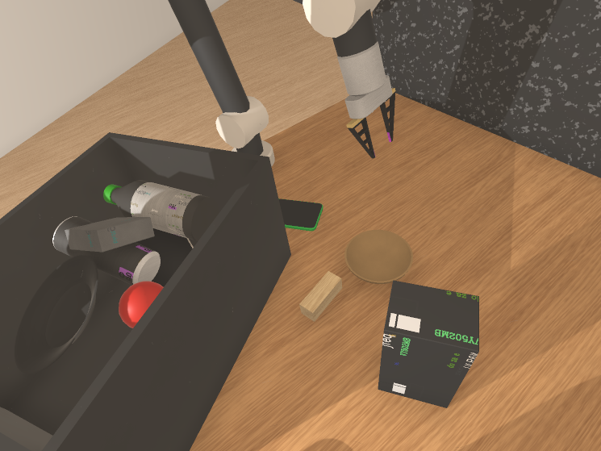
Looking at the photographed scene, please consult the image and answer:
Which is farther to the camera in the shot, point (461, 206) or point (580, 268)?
point (461, 206)

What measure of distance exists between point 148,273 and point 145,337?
16.0 cm

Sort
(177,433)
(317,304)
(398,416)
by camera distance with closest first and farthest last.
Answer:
(177,433), (398,416), (317,304)

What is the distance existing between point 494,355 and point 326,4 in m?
0.527

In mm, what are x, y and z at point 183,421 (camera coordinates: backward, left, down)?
(-435, 142, 238)

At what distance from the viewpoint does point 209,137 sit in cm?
248.0

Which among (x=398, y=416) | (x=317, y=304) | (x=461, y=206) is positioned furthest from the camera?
(x=461, y=206)

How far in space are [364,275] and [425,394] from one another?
0.690ft

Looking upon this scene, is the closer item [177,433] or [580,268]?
[177,433]

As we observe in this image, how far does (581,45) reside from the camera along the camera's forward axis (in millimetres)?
622

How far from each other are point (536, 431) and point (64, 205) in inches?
28.01

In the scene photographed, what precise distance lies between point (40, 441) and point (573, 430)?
23.40 inches

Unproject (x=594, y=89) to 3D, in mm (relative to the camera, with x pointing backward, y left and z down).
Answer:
(-637, -524, -242)

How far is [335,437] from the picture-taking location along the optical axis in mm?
452

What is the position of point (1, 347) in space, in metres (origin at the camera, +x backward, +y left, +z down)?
(-0.504, 0.415, 0.170)

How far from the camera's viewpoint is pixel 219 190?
23.17 inches

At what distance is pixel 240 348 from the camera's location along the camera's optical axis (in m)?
0.544

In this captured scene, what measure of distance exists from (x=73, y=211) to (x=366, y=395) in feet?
1.688

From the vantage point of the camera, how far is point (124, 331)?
0.593 metres

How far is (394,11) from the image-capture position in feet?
2.925

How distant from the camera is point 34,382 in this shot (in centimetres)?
55.1

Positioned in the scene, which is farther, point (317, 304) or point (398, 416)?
point (317, 304)

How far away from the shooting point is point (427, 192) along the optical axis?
734 millimetres
